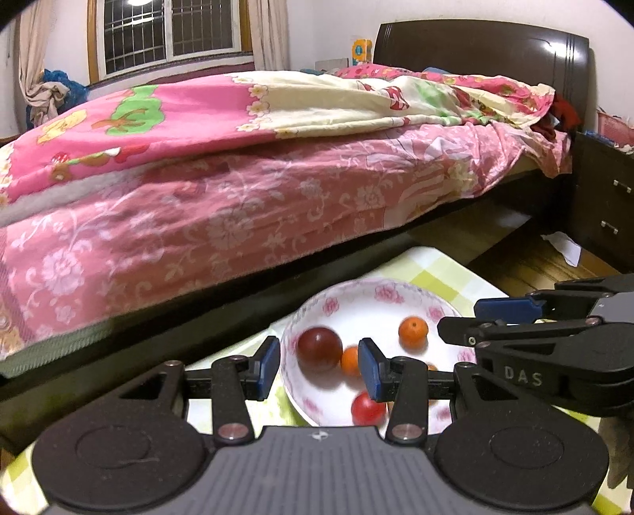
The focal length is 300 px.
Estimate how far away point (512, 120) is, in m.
0.72
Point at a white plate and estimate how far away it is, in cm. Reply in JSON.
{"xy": [364, 308], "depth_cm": 31.7}
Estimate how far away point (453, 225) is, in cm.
46.2
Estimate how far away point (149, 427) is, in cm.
5.4
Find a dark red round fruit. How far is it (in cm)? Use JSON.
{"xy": [320, 347], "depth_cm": 24.7}
